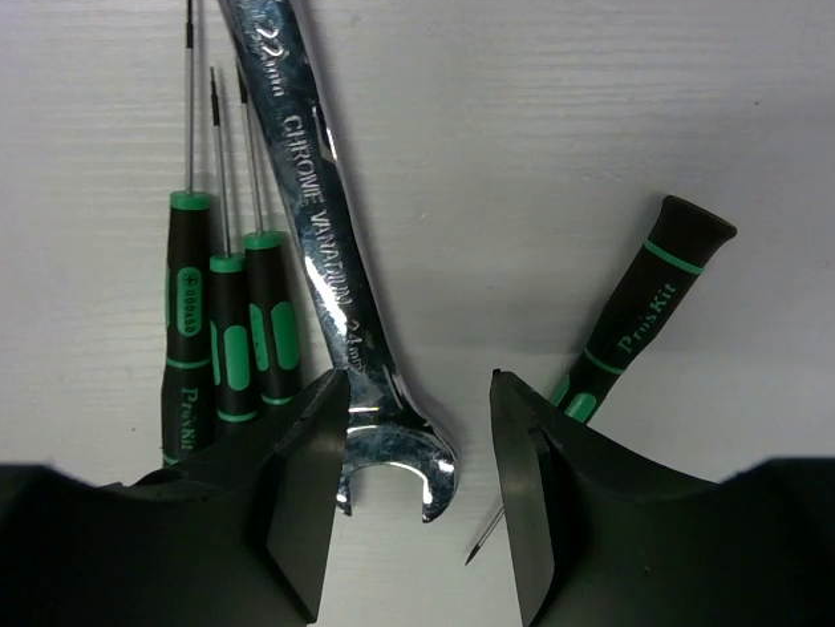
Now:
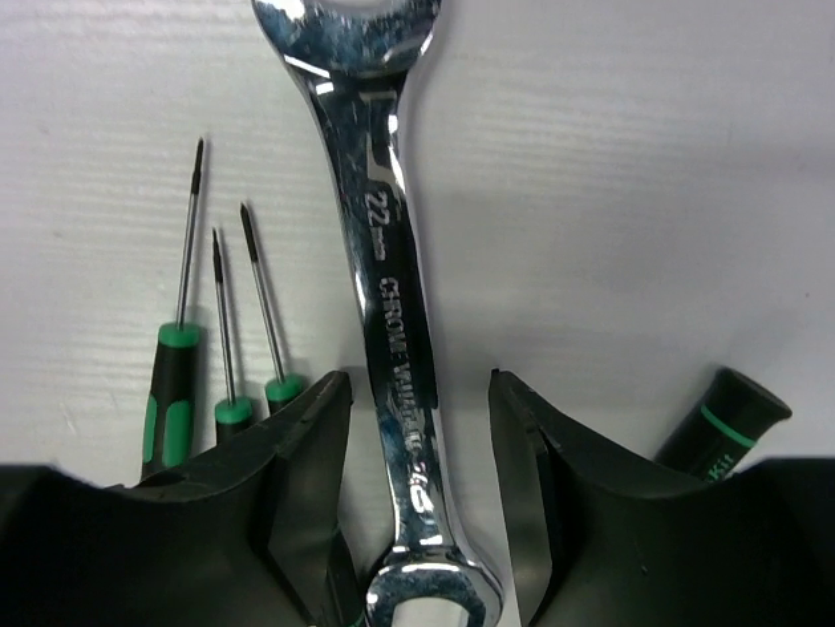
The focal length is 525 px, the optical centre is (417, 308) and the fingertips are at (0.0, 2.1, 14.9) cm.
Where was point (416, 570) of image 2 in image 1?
[363, 434]
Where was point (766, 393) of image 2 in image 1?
[712, 216]
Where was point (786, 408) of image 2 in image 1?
[731, 226]
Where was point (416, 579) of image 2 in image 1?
[366, 445]
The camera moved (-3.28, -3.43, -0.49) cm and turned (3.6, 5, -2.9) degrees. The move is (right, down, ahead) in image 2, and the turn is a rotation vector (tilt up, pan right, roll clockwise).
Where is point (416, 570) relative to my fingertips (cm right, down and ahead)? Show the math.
Match in image 1: (363, 434)
Lens distortion: small
Without the rotation = (363, 434) rotated by (-3.6, -5, 2.9) degrees = (307, 467)
Disparity in x = 307 - 416 = -109 px
Pixels from centre = 307 - 417 = -110 px
Depth = (focal length * move right - pixels from centre * move ahead) / disparity = (525 * (-3.28) - (-110) * (-0.49)) / (-109) = (-1722 - 53.9) / (-109) = -1775.9 / (-109) = 16.3 cm
Right of the camera = (x - centre x) * depth / focal length = (416 - 417) * 16.3 / 525 = 0.0 cm
Down from the camera = (y - centre y) * depth / focal length = (570 - 308) * 16.3 / 525 = 8.1 cm
From the fingertips = (right, down, depth) - fingertips = (0.0, 8.1, 16.3) - (0.0, 2.1, 14.9) = (0.0, 6.0, 1.4) cm
Between the fingers? no
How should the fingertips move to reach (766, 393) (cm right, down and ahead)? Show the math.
Match in image 1: (712, 216)
Lens distortion: small
Without the rotation = (712, 216) rotated by (-3.6, -5, 2.9) degrees = (656, 266)
Disparity in y = 266 - 393 = -127 px
Pixels from centre = 266 - 308 = -42 px
Depth = (focal length * move down - pixels from centre * move ahead) / disparity = (525 * (-3.43) - (-42) * (-0.49)) / (-127) = (-1800.75 - 20.58) / (-127) = -1821.33 / (-127) = 14.3 cm
Right of the camera ≈ 9.7 cm
Down from the camera ≈ 2.4 cm
From the fingertips = (right, down, depth) - fingertips = (9.7, 2.4, 14.3) - (0.0, 2.1, 14.9) = (9.7, 0.3, -0.6) cm
Between the fingers? no
